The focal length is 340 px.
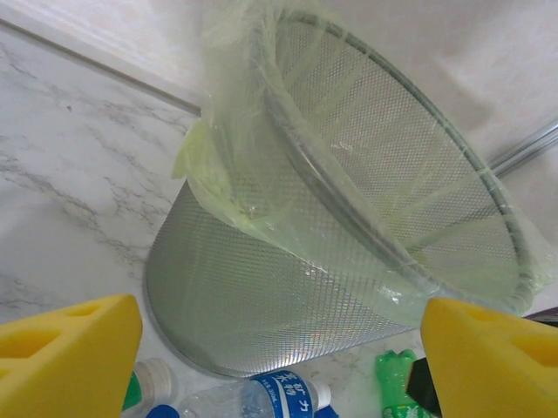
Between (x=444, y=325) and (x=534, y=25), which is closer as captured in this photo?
(x=444, y=325)

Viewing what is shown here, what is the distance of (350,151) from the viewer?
1.289 ft

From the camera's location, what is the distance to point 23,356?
72 millimetres

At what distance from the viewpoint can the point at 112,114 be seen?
47.1cm

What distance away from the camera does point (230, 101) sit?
17.6cm

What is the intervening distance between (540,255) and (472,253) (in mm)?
52

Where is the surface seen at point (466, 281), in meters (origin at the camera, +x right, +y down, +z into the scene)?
(0.149, 0.058, 0.266)

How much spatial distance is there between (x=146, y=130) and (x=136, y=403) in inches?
14.01

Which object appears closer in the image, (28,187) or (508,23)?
(28,187)

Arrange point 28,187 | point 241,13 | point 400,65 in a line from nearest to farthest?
point 241,13, point 28,187, point 400,65

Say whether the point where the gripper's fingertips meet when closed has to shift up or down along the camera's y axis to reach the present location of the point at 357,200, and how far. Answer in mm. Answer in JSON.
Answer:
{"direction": "up", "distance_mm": 33}

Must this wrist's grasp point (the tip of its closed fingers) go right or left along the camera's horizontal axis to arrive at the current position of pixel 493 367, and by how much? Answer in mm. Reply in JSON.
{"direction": "right", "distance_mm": 40}

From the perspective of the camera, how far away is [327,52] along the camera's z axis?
1.017ft

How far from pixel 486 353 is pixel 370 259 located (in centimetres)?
8.7

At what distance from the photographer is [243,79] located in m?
0.166

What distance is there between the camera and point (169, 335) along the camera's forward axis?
32.9cm

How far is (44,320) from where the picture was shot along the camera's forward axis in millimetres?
76

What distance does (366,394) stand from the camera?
0.458 m

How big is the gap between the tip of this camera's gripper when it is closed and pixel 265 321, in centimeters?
15.5

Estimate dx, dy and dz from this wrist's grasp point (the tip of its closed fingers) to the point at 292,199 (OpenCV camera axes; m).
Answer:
(0.006, -0.033, 0.061)

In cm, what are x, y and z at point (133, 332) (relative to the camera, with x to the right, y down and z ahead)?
(-3.9, 3.4, 9.2)

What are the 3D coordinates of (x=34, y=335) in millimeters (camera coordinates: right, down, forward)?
(-52, 27, 72)

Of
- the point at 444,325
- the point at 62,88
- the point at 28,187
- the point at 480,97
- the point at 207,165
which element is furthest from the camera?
the point at 480,97

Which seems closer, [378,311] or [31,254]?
[378,311]

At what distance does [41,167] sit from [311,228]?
1.167 feet

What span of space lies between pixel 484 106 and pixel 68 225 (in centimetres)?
71.6

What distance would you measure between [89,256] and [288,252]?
0.264 metres
